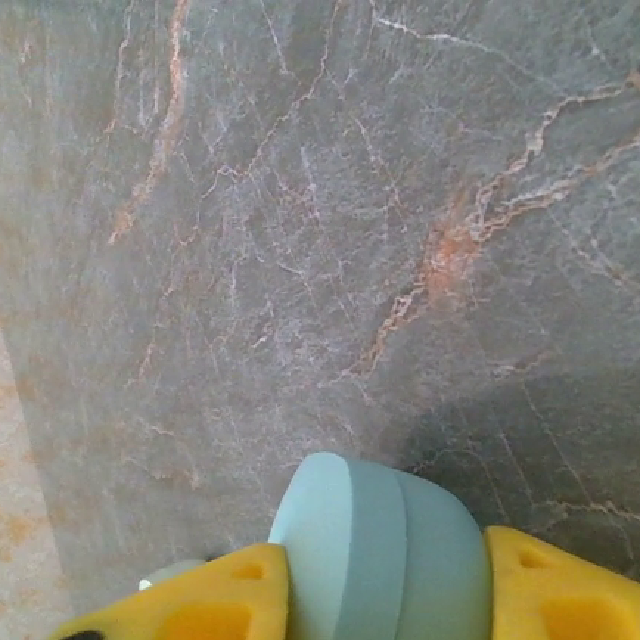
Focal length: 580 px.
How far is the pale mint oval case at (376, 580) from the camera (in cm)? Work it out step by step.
Physical size: about 2.7 cm
Edge pixels: (291, 580), (490, 580)
Size in pixels = 490 - 291 = 199 px
Distance = focal length * physical size / size in pixels = 580 * 2.7 / 199 = 7.9 cm
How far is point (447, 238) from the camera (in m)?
0.099
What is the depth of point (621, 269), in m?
0.077
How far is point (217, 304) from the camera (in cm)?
17.1
